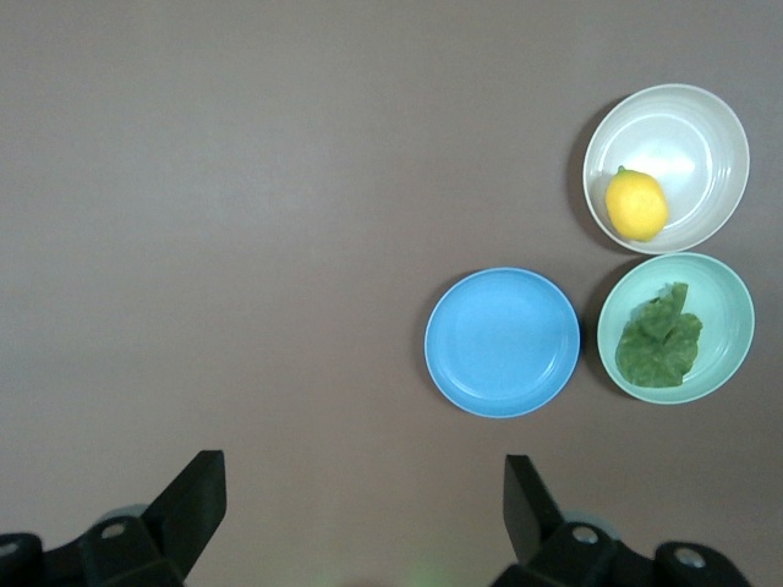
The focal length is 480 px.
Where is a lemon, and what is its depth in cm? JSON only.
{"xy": [638, 204], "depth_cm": 54.7}
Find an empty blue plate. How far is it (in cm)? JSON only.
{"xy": [503, 341], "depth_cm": 62.5}
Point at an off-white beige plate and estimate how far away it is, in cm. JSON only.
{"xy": [686, 129], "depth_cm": 57.3}
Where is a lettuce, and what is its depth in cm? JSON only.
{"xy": [658, 339], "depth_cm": 60.3}
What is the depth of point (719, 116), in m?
0.560
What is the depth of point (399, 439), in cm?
65.8
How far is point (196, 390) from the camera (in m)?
0.650
